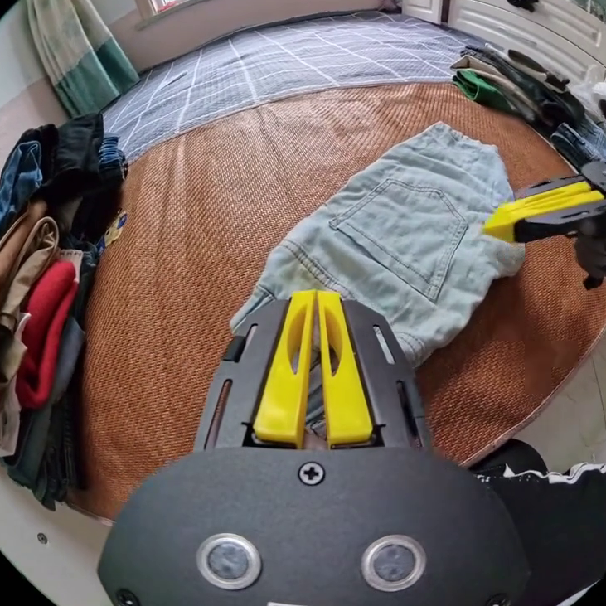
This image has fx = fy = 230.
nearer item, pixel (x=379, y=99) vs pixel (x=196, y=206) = Pixel (x=196, y=206).
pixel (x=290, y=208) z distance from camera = 0.84 metres.
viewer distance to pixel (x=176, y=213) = 0.92 metres.
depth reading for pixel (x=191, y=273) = 0.79 metres.
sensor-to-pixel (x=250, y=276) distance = 0.75 metres.
